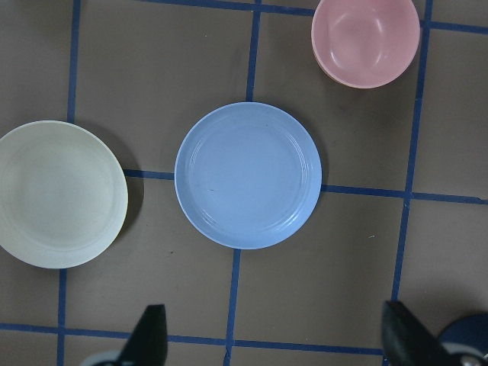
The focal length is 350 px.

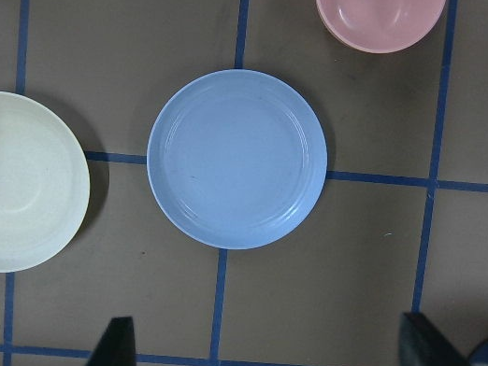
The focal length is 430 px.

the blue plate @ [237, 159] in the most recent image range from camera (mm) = 503
